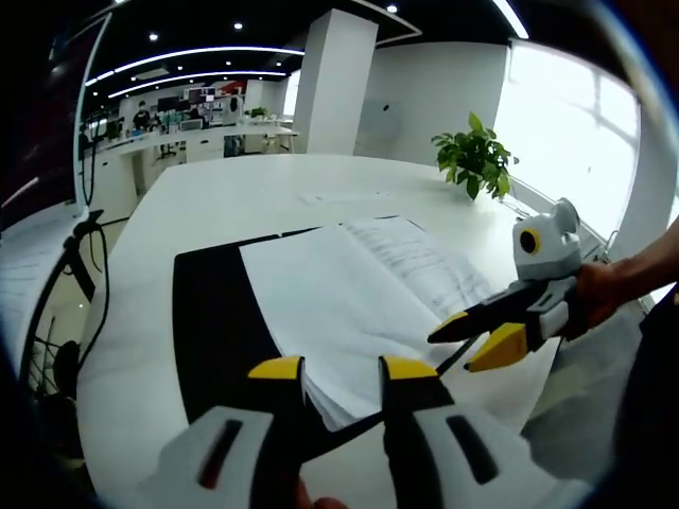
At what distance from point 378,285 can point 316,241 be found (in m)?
0.13

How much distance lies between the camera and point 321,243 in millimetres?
364

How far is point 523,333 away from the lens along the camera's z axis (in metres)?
0.11

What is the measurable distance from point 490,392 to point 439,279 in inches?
7.59

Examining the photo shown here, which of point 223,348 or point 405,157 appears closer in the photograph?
point 223,348

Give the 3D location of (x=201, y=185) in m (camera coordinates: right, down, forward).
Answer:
(-0.412, -0.203, 0.537)

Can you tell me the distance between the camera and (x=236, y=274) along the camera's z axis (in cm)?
28.0

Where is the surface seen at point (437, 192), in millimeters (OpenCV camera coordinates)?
(389, -253, 830)

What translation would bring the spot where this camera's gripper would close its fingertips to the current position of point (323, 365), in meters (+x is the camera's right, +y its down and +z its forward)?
(-0.022, 0.048, 0.080)

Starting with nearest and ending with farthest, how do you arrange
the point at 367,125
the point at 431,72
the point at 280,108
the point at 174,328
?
the point at 174,328
the point at 431,72
the point at 367,125
the point at 280,108

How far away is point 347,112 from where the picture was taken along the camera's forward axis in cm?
255.5

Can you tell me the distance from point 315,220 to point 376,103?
350.8 centimetres

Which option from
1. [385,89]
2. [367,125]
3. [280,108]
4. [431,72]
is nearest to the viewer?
[431,72]

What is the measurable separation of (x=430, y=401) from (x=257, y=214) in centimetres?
44.0

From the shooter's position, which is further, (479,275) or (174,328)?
(479,275)

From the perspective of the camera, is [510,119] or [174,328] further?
[510,119]

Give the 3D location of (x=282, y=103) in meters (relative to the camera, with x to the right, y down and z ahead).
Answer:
(-1.806, -4.586, 5.494)

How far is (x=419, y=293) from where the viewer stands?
0.965 feet

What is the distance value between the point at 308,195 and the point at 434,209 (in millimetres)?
375

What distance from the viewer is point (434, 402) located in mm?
61

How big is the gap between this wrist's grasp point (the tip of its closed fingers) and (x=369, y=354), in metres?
0.11

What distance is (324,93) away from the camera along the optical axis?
7.328 feet

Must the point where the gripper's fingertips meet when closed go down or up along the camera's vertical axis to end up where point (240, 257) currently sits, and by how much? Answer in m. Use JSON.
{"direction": "up", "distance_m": 0.054}

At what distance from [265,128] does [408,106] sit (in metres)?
1.97

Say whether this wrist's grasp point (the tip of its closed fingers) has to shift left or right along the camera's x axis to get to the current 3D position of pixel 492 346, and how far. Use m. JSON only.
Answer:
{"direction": "right", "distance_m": 0.097}

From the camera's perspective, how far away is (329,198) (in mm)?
549

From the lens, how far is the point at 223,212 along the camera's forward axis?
0.42 m
